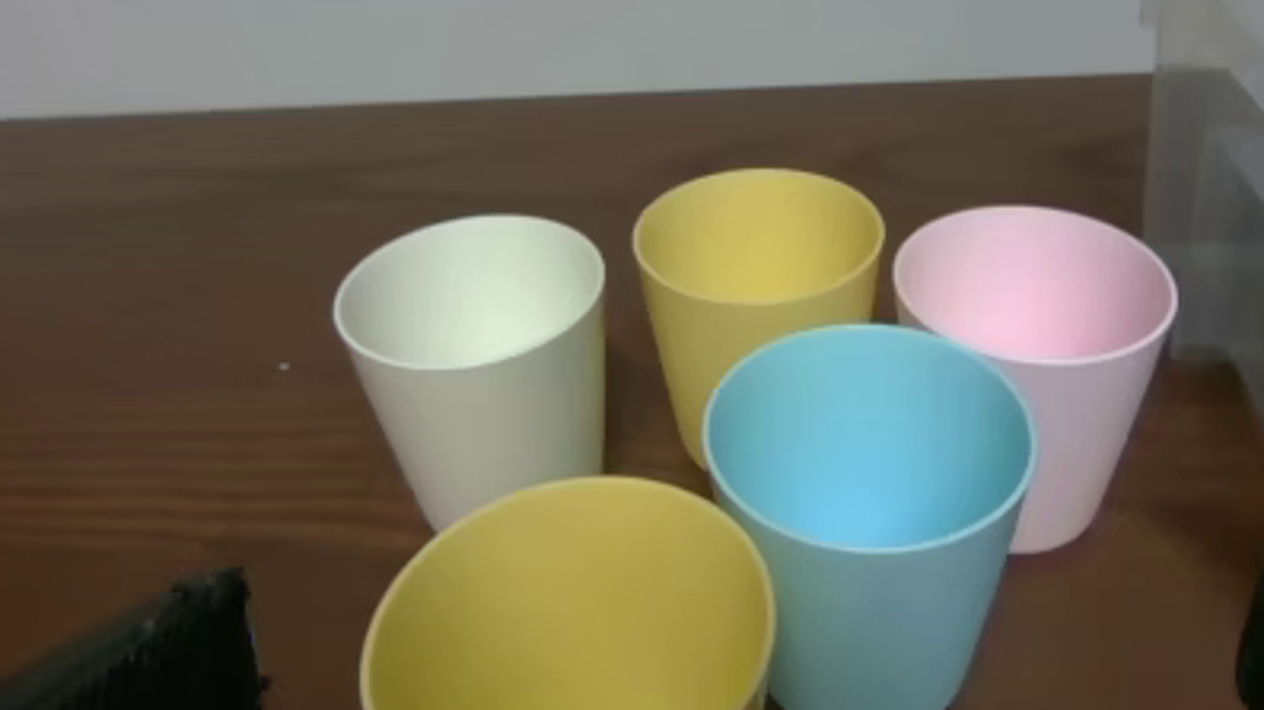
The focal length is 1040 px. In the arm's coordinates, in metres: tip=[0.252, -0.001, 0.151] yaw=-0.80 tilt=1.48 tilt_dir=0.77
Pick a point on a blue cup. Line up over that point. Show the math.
Blue cup: pixel (864, 511)
Where the gripper would land: below the picture
Error right in the picture ≈ 0.037 m
Error up in the picture ≈ 0.147 m
Picture right, in the arm's axes = (cos(yaw), sin(yaw)) = (cos(-0.80), sin(-0.80)) = (0.697, -0.717)
Picture up, in the arm's axes = (-sin(yaw), cos(yaw)) = (0.717, 0.697)
Move = error right · picture right + error up · picture up = 0.037 · (0.697, -0.717) + 0.147 · (0.717, 0.697) = (0.131, 0.076) m
New position = tip + move = (0.252, -0.001) + (0.131, 0.076) = (0.383, 0.075) m
Length of the move = √(0.131² + 0.076²) = 0.151 m
Lined up before the move (within 0.02 m)? 0.151 ≥ 0.02, so no
